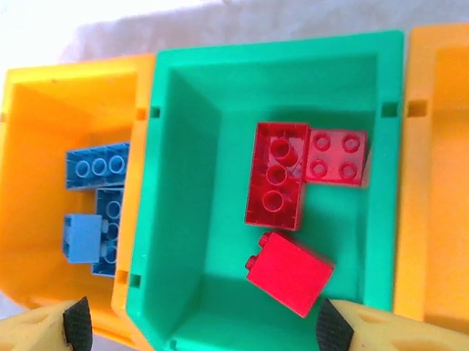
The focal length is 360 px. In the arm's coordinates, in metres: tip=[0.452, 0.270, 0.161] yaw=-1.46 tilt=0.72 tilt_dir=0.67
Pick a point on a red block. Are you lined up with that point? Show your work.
Red block: at (287, 270)
Going straight down, the gripper lands at: (290, 274)
Offset right in the image ~ -0.002 m
Offset up in the image ~ 0.002 m
Image right, in the arm's axes = (cos(yaw), sin(yaw)) = (cos(-1.46), sin(-1.46)) = (0.111, -0.994)
Image up, in the arm's axes = (-sin(yaw), cos(yaw)) = (0.994, 0.111)
Move = offset right * image right + offset up * image up = -0.002 * (0.111, -0.994) + 0.002 * (0.994, 0.111) = (0.002, 0.002) m
Target = tip + move = (0.452, 0.270) + (0.002, 0.002) = (0.454, 0.272) m
Distance to move = sqrt(0.002**2 + 0.002**2) = 0.003 m
Lined up (within 0.02 m)? 0.003 < 0.02, so yes
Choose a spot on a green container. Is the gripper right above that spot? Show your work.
Green container: at (208, 320)
Going straight down, the gripper lands at: (290, 274)
Offset right in the image ~ -0.058 m
Offset up in the image ~ -0.032 m
Image right, in the arm's axes = (cos(yaw), sin(yaw)) = (cos(-1.46), sin(-1.46)) = (0.111, -0.994)
Image up, in the arm's axes = (-sin(yaw), cos(yaw)) = (0.994, 0.111)
Move = offset right * image right + offset up * image up = -0.058 * (0.111, -0.994) + (-0.032) * (0.994, 0.111) = (-0.038, 0.054) m
Target = tip + move = (0.452, 0.270) + (-0.038, 0.054) = (0.414, 0.324) m
Distance to move = sqrt((-0.038)**2 + 0.054**2) = 0.066 m
Lined up (within 0.02 m)? 0.066 >= 0.02, so no
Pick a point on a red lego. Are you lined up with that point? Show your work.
Red lego: at (335, 161)
Going straight down, the gripper lands at: (290, 274)
Offset right in the image ~ 0.026 m
Offset up in the image ~ 0.063 m
Image right, in the arm's axes = (cos(yaw), sin(yaw)) = (cos(-1.46), sin(-1.46)) = (0.111, -0.994)
Image up, in the arm's axes = (-sin(yaw), cos(yaw)) = (0.994, 0.111)
Move = offset right * image right + offset up * image up = 0.026 * (0.111, -0.994) + 0.063 * (0.994, 0.111) = (0.066, -0.019) m
Target = tip + move = (0.452, 0.270) + (0.066, -0.019) = (0.518, 0.251) m
Distance to move = sqrt(0.066**2 + (-0.019)**2) = 0.069 m
Lined up (within 0.02 m)? 0.069 >= 0.02, so no
